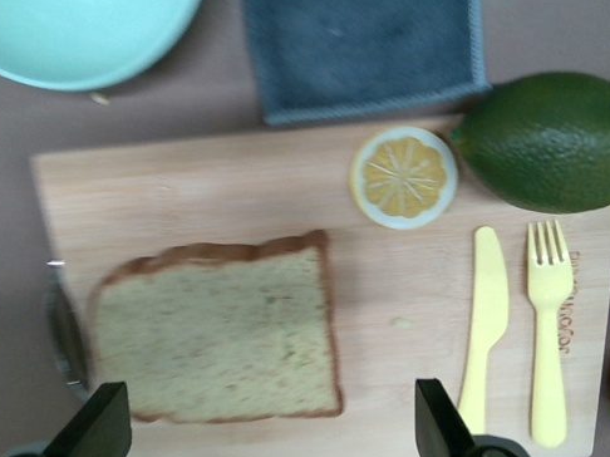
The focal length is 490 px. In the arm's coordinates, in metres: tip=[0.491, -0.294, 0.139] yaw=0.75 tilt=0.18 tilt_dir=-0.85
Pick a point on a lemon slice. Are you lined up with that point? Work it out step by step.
Lemon slice: pixel (404, 176)
Going straight down, the gripper lands at: (284, 260)
Gap right in the image ≈ 0.067 m
Gap up in the image ≈ 0.044 m
Image right, in the arm's axes = (cos(yaw), sin(yaw)) = (cos(0.75), sin(0.75)) = (0.732, 0.682)
Image up, in the arm's axes = (-sin(yaw), cos(yaw)) = (-0.682, 0.732)
Move = gap right × image right + gap up × image up = 0.067 × (0.732, 0.682) + 0.044 × (-0.682, 0.732) = (0.019, 0.078) m
New position = tip + move = (0.491, -0.294) + (0.019, 0.078) = (0.510, -0.216) m
Length of the move = √(0.019² + 0.078²) = 0.080 m
Lined up (within 0.02 m)? 0.080 ≥ 0.02, so no
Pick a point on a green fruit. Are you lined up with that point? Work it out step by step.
Green fruit: pixel (560, 142)
Going straight down, the gripper lands at: (284, 260)
Gap right in the image ≈ 0.121 m
Gap up in the image ≈ 0.071 m
Image right, in the arm's axes = (cos(yaw), sin(yaw)) = (cos(0.75), sin(0.75)) = (0.732, 0.682)
Image up, in the arm's axes = (-sin(yaw), cos(yaw)) = (-0.682, 0.732)
Move = gap right × image right + gap up × image up = 0.121 × (0.732, 0.682) + 0.071 × (-0.682, 0.732) = (0.040, 0.134) m
New position = tip + move = (0.491, -0.294) + (0.040, 0.134) = (0.531, -0.160) m
Length of the move = √(0.040² + 0.134²) = 0.140 m
Lined up (within 0.02 m)? 0.140 ≥ 0.02, so no
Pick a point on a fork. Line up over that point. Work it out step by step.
Fork: pixel (549, 258)
Going straight down, the gripper lands at: (284, 260)
Gap right in the image ≈ 0.152 m
Gap up in the image ≈ -0.005 m
Image right, in the arm's axes = (cos(yaw), sin(yaw)) = (cos(0.75), sin(0.75)) = (0.732, 0.682)
Image up, in the arm's axes = (-sin(yaw), cos(yaw)) = (-0.682, 0.732)
Move = gap right × image right + gap up × image up = 0.152 × (0.732, 0.682) + (-0.005) × (-0.682, 0.732) = (0.115, 0.100) m
New position = tip + move = (0.491, -0.294) + (0.115, 0.100) = (0.606, -0.194) m
Length of the move = √(0.115² + 0.100²) = 0.152 m
Already lined up (within 0.02 m)? 0.152 ≥ 0.02, so no
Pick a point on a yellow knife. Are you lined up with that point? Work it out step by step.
Yellow knife: pixel (491, 284)
Going straight down, the gripper lands at: (284, 260)
Gap right in the image ≈ 0.122 m
Gap up in the image ≈ -0.023 m
Image right, in the arm's axes = (cos(yaw), sin(yaw)) = (cos(0.75), sin(0.75)) = (0.732, 0.682)
Image up, in the arm's axes = (-sin(yaw), cos(yaw)) = (-0.682, 0.732)
Move = gap right × image right + gap up × image up = 0.122 × (0.732, 0.682) + (-0.023) × (-0.682, 0.732) = (0.105, 0.066) m
New position = tip + move = (0.491, -0.294) + (0.105, 0.066) = (0.596, -0.228) m
Length of the move = √(0.105² + 0.066²) = 0.124 m
Lined up (within 0.02 m)? 0.124 ≥ 0.02, so no
